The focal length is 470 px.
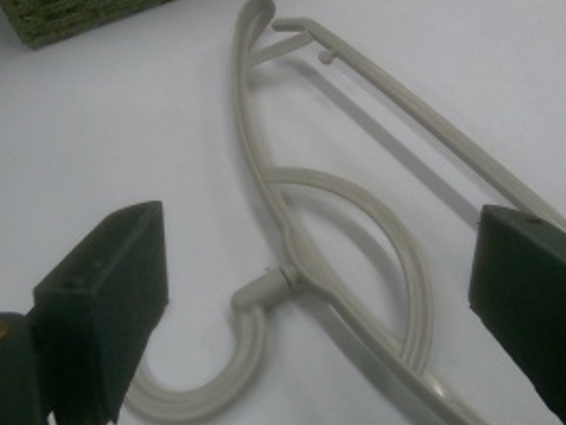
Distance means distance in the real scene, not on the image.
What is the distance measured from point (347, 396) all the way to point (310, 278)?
50 millimetres

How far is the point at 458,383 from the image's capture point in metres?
0.184

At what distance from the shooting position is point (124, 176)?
26.1 cm

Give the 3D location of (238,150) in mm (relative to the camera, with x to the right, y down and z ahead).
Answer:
(-26, -36, 271)

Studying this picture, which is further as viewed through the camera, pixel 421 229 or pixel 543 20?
pixel 543 20

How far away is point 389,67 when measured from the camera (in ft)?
1.029

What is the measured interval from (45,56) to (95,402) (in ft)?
1.110

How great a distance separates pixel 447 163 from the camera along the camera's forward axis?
257mm

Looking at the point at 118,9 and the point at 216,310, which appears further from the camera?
the point at 118,9

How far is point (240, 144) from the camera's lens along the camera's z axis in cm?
27.2

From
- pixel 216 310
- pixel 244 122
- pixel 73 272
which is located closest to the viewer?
pixel 73 272

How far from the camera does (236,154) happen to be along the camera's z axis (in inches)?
10.55

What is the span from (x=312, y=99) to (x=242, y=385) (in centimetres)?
18.2

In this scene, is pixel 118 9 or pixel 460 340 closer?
pixel 460 340

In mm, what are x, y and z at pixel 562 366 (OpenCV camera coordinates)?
(46, 25, 77)

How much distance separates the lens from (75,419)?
0.239ft

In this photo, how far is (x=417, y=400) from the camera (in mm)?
181

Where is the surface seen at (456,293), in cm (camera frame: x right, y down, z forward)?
(7.7, 3.6, 20.9)

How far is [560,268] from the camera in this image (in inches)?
3.06

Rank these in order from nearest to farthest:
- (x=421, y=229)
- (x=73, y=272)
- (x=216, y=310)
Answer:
1. (x=73, y=272)
2. (x=216, y=310)
3. (x=421, y=229)

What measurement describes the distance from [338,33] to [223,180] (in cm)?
16.3

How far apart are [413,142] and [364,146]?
0.028 m

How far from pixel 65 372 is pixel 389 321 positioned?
155 mm
